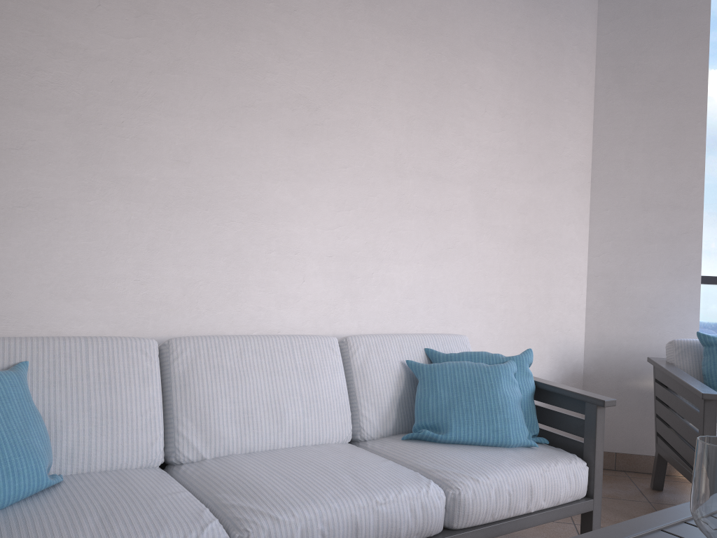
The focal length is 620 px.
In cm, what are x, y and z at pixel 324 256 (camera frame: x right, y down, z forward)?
(-14, -5, 250)

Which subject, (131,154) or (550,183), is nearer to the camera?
(131,154)

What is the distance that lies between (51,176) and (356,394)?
49.5 inches

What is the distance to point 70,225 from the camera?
6.46ft

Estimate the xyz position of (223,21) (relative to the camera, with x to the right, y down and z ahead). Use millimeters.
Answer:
(-488, -897, 2250)

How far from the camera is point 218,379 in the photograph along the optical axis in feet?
6.50

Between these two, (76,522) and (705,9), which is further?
(705,9)

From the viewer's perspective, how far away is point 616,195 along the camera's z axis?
3455 millimetres

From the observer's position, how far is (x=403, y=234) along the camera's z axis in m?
2.73

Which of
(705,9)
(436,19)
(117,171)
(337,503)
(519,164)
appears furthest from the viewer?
(705,9)

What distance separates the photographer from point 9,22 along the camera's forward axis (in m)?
1.87

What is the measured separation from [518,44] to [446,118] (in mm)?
655

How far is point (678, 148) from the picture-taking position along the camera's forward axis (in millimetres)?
3404

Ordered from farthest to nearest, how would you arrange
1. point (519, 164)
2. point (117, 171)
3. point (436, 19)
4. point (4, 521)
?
1. point (519, 164)
2. point (436, 19)
3. point (117, 171)
4. point (4, 521)

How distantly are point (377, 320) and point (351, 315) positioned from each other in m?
0.14

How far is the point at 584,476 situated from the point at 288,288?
1.26m

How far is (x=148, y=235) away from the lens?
211cm

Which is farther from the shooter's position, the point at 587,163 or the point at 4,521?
the point at 587,163

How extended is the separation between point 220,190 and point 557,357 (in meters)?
2.04

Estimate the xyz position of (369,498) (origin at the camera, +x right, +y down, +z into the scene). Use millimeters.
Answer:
(29, 613, 1661)

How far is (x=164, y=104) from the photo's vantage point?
7.00 ft

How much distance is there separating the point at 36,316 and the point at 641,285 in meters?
2.96

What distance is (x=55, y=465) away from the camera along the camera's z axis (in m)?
1.65
